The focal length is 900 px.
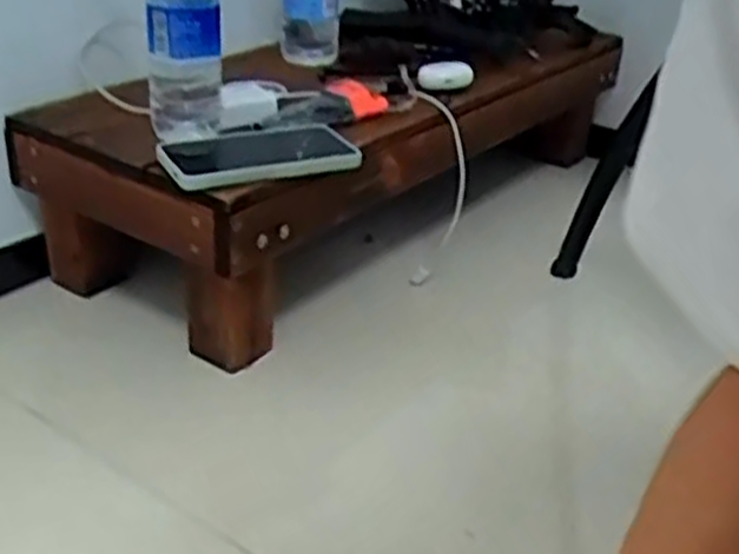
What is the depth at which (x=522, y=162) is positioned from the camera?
1190 millimetres

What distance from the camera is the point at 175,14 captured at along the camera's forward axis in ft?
2.372

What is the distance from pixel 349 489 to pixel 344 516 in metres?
0.029

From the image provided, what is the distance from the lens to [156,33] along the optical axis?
0.754 metres

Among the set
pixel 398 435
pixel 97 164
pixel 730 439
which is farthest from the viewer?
pixel 398 435

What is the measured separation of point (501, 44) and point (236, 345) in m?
0.575

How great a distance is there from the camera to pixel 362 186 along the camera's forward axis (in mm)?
829

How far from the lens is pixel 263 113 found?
83.5 cm

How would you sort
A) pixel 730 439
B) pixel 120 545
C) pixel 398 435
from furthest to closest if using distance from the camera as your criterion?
1. pixel 398 435
2. pixel 120 545
3. pixel 730 439

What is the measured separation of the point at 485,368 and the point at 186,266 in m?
0.413

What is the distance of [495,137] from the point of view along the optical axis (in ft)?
3.302

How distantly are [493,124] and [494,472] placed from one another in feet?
1.273

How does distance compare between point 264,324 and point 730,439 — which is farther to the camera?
point 264,324

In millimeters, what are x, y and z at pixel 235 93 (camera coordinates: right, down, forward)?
(-122, -167, 820)

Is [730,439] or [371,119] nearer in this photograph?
[730,439]

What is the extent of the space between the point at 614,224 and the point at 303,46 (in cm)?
40.0

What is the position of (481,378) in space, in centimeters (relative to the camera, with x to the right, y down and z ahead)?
(12.8, 11.6, 103.4)

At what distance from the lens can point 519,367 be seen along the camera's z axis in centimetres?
105.4

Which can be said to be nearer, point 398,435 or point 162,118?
point 162,118

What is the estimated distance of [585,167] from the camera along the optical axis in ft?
4.297

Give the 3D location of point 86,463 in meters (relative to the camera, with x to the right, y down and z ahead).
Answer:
(-0.231, 0.152, 0.731)

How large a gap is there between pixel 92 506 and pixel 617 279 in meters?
0.601

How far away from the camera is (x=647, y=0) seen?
129.8 centimetres
